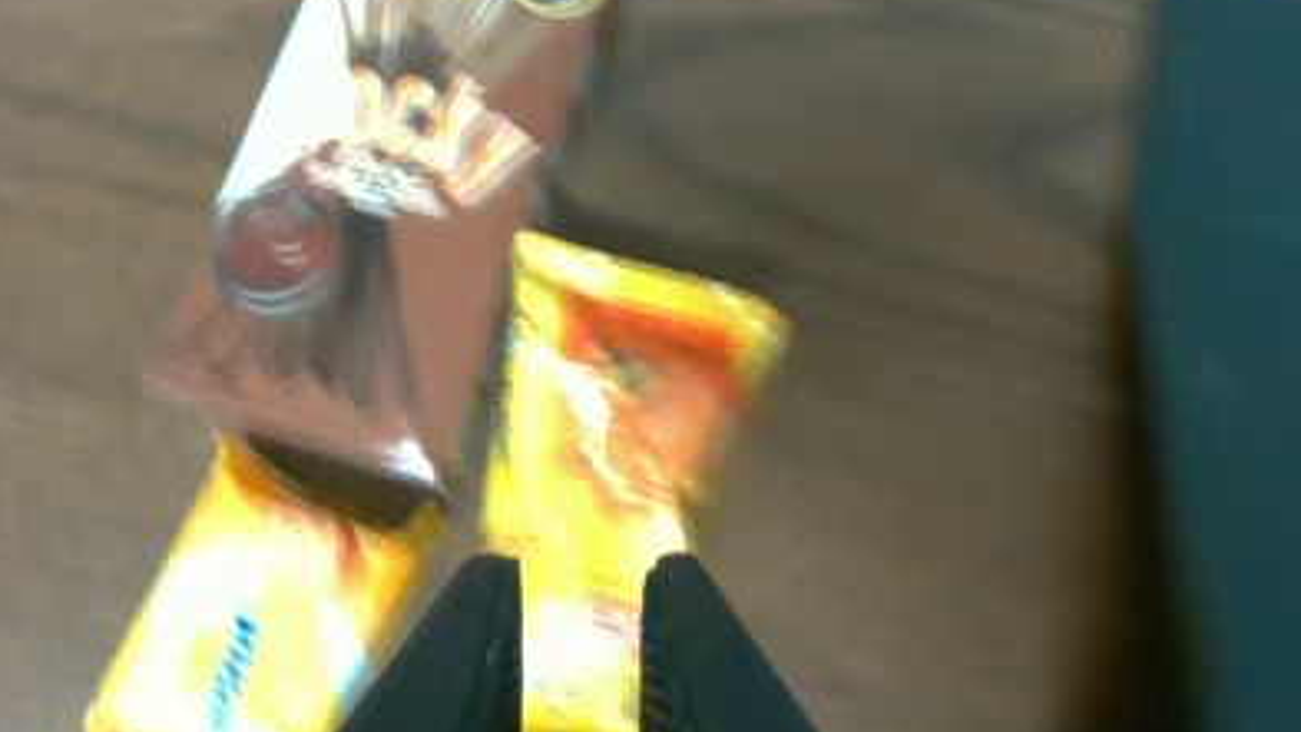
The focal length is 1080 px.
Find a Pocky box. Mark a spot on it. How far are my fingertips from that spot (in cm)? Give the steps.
Where the fingertips would meet: pixel (563, 609), depth ~ 9.5 cm
Pocky box: pixel (336, 329), depth ~ 25.7 cm
Forward = object depth - fingertip depth = 25.7 - 9.5 = 16.2 cm
Right of the fingertips ~ -5.6 cm
Down from the fingertips ~ -1.0 cm
Distance = sqrt(forward**2 + right**2 + down**2) = sqrt(16.2**2 + (-5.6)**2 + (-1.0)**2) = 17.2 cm
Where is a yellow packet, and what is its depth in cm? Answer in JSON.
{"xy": [643, 346], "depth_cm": 25.5}
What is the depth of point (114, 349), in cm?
28.1
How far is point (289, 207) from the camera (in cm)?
26.6
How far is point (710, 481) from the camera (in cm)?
27.2
